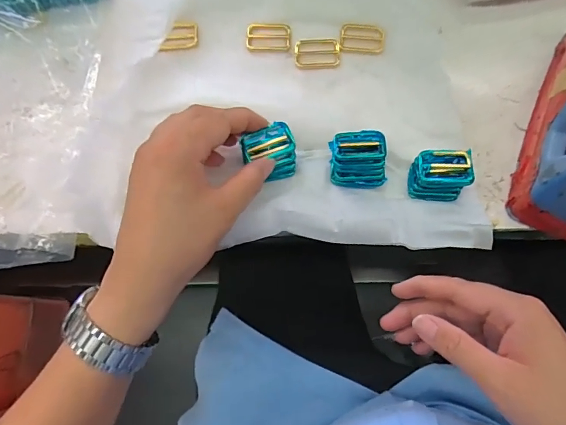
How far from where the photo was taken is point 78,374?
0.954ft

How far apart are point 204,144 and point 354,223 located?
0.130 metres

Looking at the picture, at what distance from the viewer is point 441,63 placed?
392mm

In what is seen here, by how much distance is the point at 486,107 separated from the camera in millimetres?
378

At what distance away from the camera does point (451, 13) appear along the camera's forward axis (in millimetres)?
402

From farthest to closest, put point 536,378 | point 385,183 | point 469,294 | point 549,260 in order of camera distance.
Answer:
point 549,260
point 385,183
point 469,294
point 536,378

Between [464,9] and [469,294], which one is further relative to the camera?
[464,9]

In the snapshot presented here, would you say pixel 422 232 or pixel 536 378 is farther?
pixel 422 232

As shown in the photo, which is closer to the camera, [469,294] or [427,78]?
[469,294]

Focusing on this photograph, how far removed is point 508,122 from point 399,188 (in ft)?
0.407

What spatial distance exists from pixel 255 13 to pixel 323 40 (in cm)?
7.6

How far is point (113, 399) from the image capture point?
312 millimetres

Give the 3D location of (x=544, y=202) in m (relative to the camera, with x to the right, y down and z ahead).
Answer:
(0.204, -0.008, 0.309)

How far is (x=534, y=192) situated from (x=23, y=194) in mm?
437

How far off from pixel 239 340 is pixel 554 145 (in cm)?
35.1

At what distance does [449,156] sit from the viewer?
1.119ft

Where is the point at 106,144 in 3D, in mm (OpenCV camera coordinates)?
(-156, -61, 391)

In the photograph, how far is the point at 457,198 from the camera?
0.353 metres

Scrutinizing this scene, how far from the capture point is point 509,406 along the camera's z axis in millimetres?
247

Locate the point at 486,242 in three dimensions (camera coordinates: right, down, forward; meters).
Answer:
(0.157, 0.023, 0.309)

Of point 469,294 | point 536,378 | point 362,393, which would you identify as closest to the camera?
point 536,378

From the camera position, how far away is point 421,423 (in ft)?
0.919

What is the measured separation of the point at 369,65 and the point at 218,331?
1.070 feet
